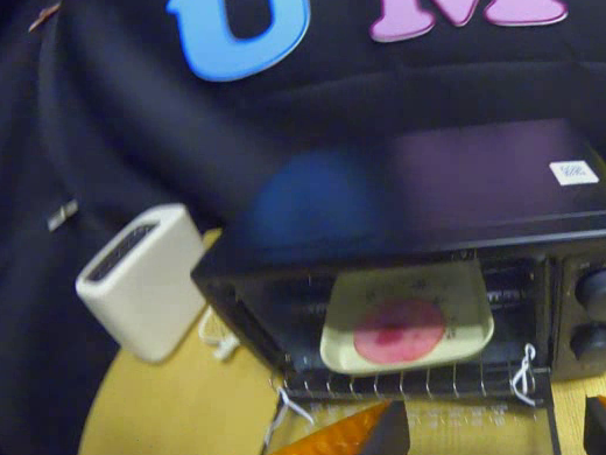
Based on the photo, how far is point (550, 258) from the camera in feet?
0.577

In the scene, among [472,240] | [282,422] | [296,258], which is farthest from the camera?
[282,422]

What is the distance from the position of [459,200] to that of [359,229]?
0.070 meters

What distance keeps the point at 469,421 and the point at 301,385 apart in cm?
15.4

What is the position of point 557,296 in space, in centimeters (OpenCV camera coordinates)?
(15.2, 4.9, 19.1)

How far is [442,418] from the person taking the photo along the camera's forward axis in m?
0.290

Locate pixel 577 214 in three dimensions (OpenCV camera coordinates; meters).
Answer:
(0.154, -0.011, 0.177)

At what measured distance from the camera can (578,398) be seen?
23.2 cm

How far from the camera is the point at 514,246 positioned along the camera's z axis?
0.181 metres

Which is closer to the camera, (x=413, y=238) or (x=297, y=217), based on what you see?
(x=413, y=238)

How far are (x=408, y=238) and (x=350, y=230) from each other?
0.046 m

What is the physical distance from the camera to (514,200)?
212 millimetres

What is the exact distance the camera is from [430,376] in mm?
260

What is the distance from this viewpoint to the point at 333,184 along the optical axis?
1.086 ft

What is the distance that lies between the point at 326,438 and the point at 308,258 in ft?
0.465

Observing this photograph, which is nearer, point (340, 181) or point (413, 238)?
point (413, 238)

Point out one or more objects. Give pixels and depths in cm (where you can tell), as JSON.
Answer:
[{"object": "lowered door", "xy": [476, 449], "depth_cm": 24.5}, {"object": "toaster oven", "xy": [430, 252], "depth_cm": 20.4}, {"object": "food", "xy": [401, 330]}]

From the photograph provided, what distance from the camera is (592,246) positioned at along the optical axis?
0.525 ft
